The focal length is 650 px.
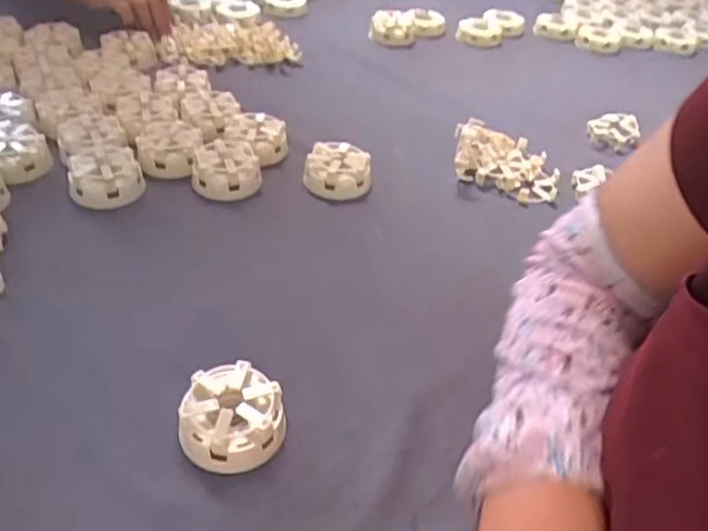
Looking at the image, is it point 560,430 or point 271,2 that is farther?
point 271,2

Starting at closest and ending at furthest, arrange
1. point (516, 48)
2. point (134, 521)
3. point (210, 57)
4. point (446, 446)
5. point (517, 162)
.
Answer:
1. point (134, 521)
2. point (446, 446)
3. point (517, 162)
4. point (210, 57)
5. point (516, 48)

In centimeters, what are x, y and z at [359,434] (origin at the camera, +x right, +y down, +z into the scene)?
(0.4, 11.3, 43.7)

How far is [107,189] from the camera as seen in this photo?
61.3 centimetres

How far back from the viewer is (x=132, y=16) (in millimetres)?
1054

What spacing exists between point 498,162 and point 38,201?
18.04 inches

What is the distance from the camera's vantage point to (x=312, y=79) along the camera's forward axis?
91.6cm

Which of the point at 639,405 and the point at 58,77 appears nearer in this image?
the point at 639,405

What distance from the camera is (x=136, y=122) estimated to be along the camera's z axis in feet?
2.305

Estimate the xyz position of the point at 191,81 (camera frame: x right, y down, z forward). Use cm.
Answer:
(-19.1, -21.6, 76.6)

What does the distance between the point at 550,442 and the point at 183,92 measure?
0.591m

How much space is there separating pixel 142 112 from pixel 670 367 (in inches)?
23.93

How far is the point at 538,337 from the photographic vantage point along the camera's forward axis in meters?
0.379

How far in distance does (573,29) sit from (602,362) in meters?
0.820

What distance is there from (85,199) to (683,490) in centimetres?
54.1

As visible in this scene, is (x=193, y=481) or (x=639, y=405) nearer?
(x=639, y=405)

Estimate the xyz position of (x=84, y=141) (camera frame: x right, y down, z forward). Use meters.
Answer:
(-0.273, -0.126, 0.661)

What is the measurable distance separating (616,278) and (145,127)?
19.95 inches

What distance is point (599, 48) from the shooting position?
1.006 m

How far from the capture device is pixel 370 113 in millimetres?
907

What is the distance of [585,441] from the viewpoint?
326 mm

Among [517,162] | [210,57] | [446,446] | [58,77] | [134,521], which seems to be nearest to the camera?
[134,521]

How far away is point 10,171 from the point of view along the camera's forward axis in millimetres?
626
